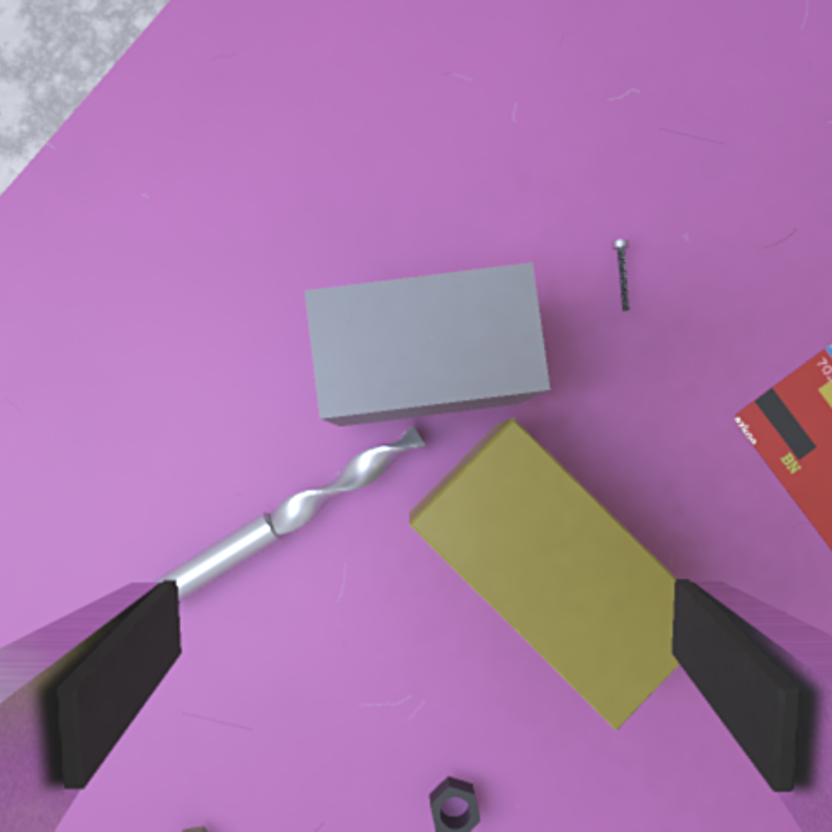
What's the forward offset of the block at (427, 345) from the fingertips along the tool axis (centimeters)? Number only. 10.1
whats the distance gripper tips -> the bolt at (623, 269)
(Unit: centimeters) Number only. 18.8
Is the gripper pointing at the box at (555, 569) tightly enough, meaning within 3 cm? Nope
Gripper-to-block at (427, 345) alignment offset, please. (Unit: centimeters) right: 0.1, then up: 3.8
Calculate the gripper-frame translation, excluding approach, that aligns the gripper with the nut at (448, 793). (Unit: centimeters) right: 0.8, then down: 11.7
